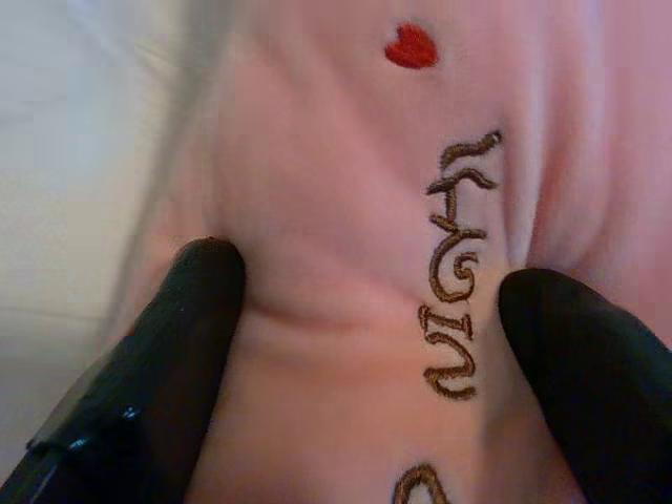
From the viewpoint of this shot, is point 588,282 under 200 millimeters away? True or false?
true

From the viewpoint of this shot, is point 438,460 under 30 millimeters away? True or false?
false

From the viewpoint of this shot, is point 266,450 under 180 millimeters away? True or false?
true

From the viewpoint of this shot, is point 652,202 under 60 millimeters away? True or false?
false

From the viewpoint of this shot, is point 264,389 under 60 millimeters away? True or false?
false

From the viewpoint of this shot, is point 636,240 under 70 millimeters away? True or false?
false

